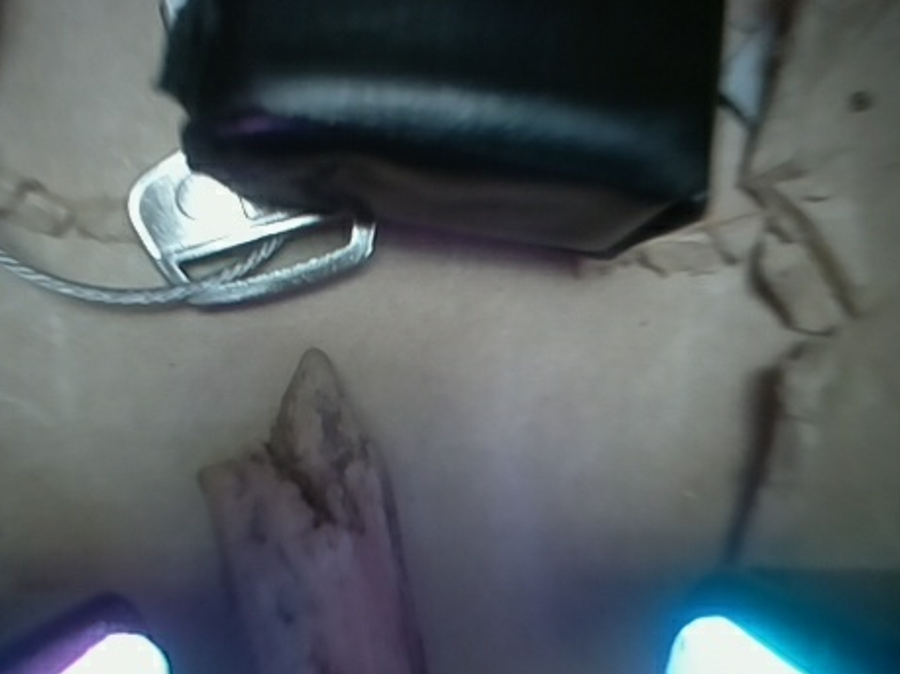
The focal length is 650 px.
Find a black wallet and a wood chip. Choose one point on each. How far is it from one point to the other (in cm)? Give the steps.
Black wallet: at (450, 65), depth: about 5.3 cm
Wood chip: at (319, 616), depth: about 7.6 cm
Difference across the image: about 5.5 cm
Depth difference = 7.6 - 5.3 = 2.3 cm
Total distance = sqrt(difference across the image^2 + depth difference^2) = sqrt(5.5^2 + 2.3^2) = 6.0 cm
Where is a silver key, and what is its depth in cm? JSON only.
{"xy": [234, 242], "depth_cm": 7.9}
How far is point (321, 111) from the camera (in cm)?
5.3
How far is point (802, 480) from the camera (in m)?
0.09
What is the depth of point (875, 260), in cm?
8.3
